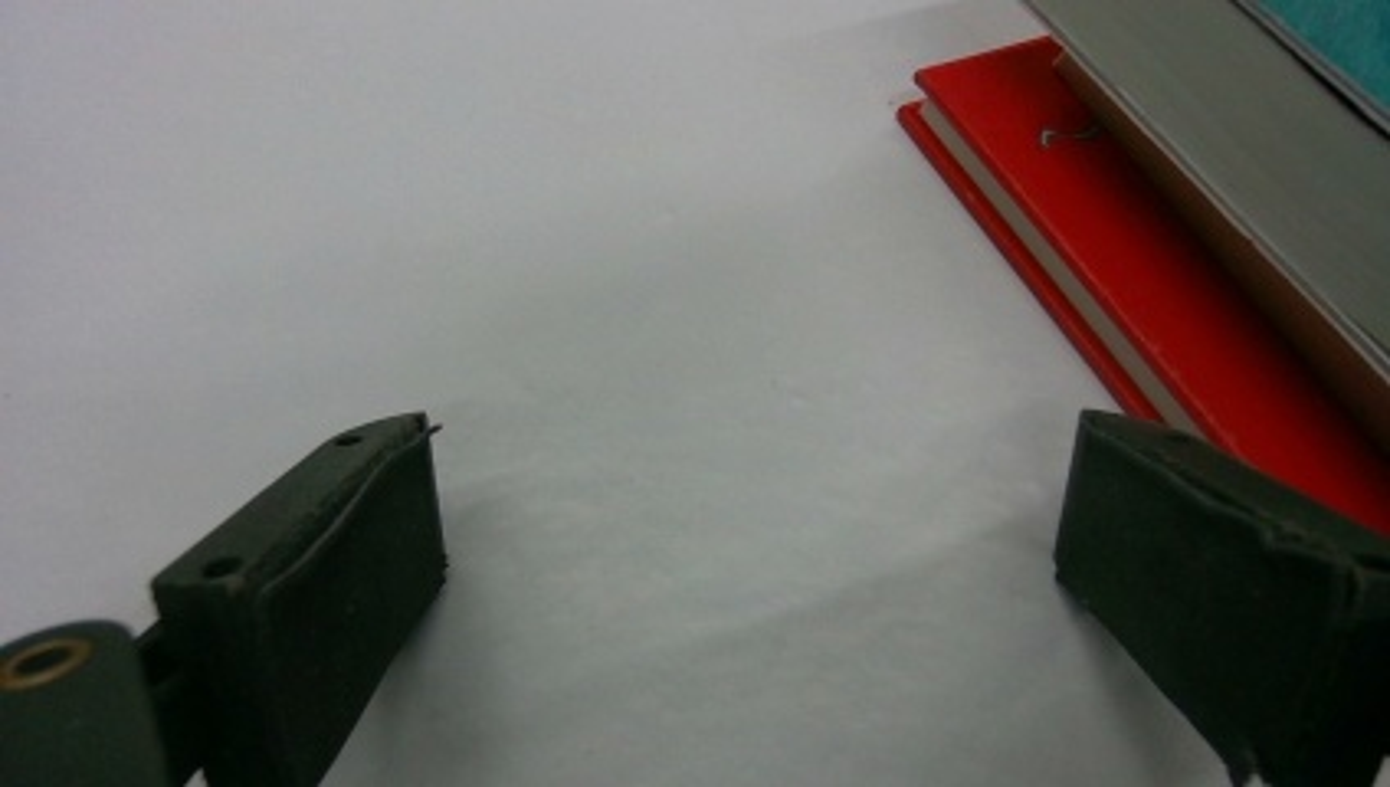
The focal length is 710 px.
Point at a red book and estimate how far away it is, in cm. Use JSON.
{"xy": [1194, 362], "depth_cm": 10.1}
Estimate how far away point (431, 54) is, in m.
0.15
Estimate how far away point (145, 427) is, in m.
0.11
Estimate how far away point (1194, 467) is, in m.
0.07
